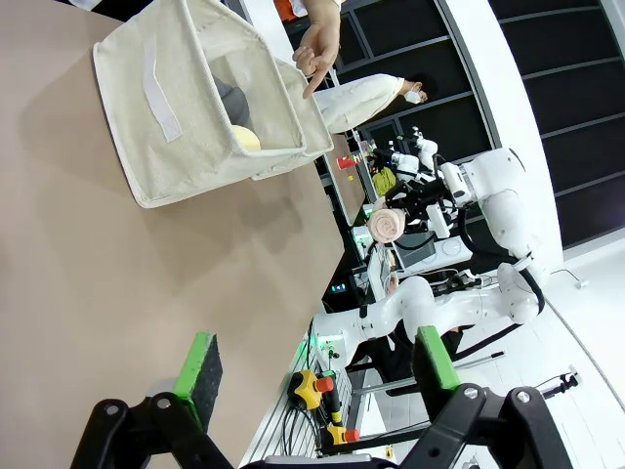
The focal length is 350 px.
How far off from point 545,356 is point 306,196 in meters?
2.911

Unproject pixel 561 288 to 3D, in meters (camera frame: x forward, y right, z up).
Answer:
(3.383, 2.891, -0.564)

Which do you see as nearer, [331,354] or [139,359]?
[139,359]

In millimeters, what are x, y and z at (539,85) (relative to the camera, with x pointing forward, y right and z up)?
(3306, 2693, 1828)

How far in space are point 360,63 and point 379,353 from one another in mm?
3434

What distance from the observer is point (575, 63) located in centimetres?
304.9

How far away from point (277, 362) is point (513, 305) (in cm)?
64.0

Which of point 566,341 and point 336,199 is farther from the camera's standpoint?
point 566,341

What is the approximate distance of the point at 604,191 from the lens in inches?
136.16

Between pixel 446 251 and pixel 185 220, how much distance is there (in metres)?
4.168

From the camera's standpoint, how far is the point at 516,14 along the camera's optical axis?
120.78 inches

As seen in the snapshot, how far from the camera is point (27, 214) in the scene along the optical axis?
21.8 cm

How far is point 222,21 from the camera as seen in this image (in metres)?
0.426

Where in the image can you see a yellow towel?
[246, 137]

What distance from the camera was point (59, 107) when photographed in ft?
0.873

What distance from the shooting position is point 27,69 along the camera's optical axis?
0.750 feet

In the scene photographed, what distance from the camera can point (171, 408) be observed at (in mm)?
95

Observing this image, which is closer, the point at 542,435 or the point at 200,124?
the point at 542,435
